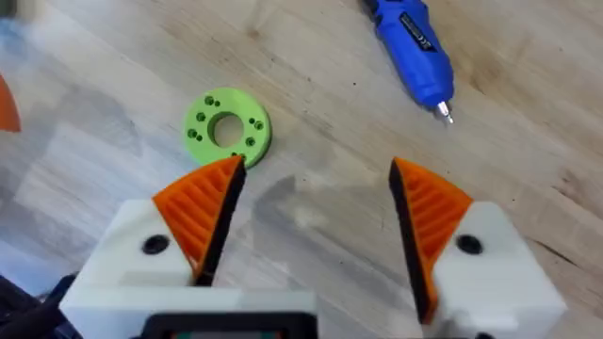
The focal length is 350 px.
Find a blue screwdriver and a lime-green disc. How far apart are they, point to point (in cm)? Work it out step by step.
Blue screwdriver: pixel (414, 42), depth ≈ 34.3 cm
Lime-green disc: pixel (226, 131), depth ≈ 37.1 cm
Gap across the image ≈ 21.1 cm
Depth gap = 37.1 - 34.3 = 2.8 cm
Straight-line distance = sqrt(gap across the image^2 + depth gap^2) = sqrt(21.1^2 + 2.8^2) = 21.3 cm
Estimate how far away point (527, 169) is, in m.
0.376
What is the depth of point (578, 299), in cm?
36.7
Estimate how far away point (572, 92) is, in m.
0.383
